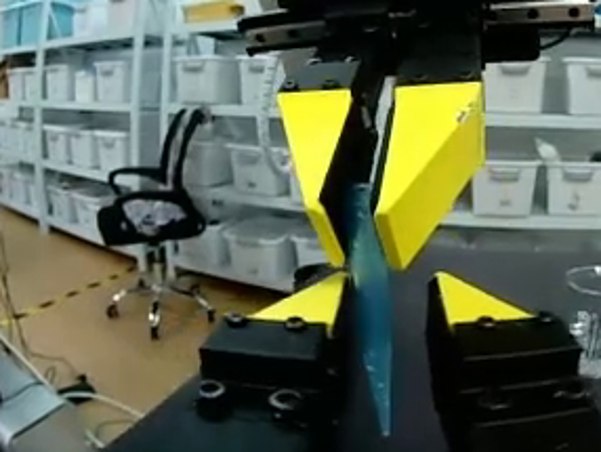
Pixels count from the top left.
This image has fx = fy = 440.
Q1. need distance the point at <404, 78> to the point at <72, 249>
(A) 62.0 inches
(B) 175.2 inches
(C) 123.9 inches
(D) 87.7 inches
A1. (C)

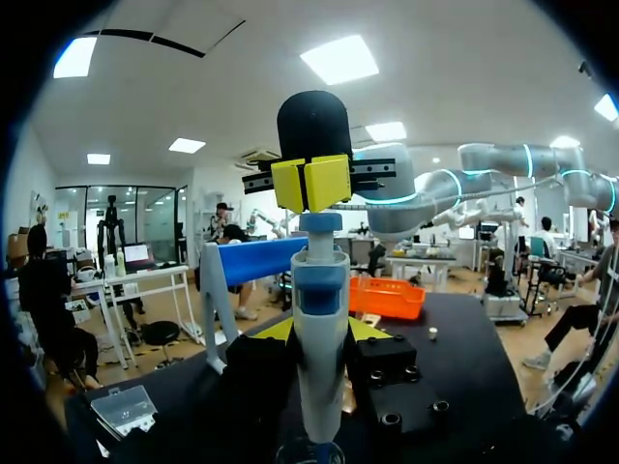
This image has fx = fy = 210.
Q2. need distance the point at <226, 170> to the point at <422, 91>
(A) 760.2 inches
(B) 297.7 inches
(C) 186.3 inches
(D) 475.7 inches
A2. (C)

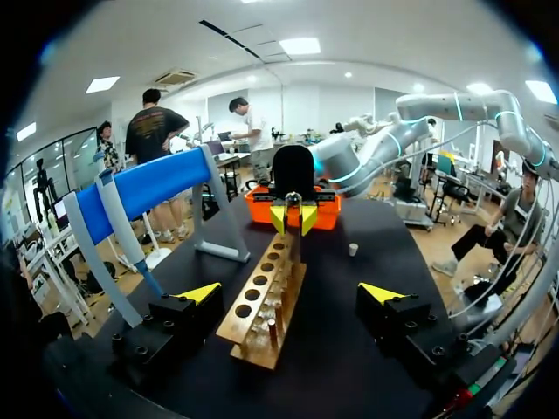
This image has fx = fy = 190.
Q3. need distance the point at <243, 321> to the point at <238, 188>
(A) 77.4 inches
(B) 192.8 inches
(C) 122.1 inches
(D) 49.0 inches
A3. (C)

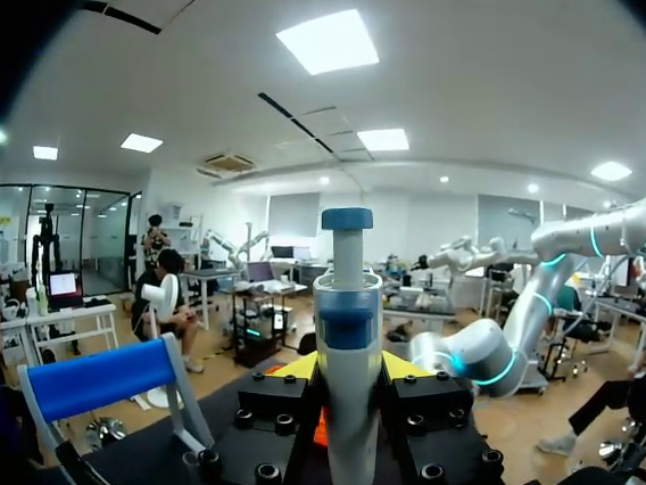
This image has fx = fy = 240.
Q4. need distance the point at <440, 163> to the point at <201, 345>
(A) 159.7 inches
(B) 224.9 inches
A4. (A)

